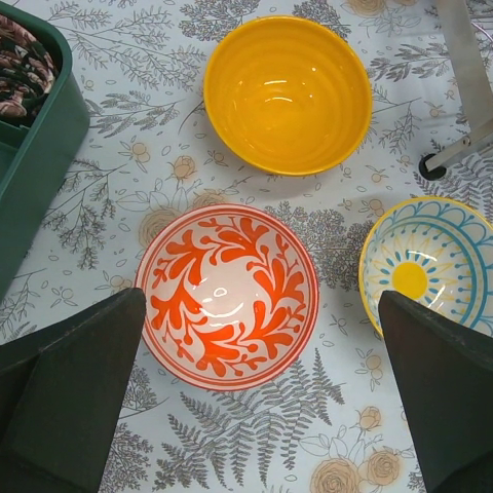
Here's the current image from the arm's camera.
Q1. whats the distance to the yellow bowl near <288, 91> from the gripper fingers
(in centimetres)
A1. Approximately 24 centimetres.

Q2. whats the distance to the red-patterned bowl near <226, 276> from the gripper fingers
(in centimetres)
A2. Approximately 15 centimetres.

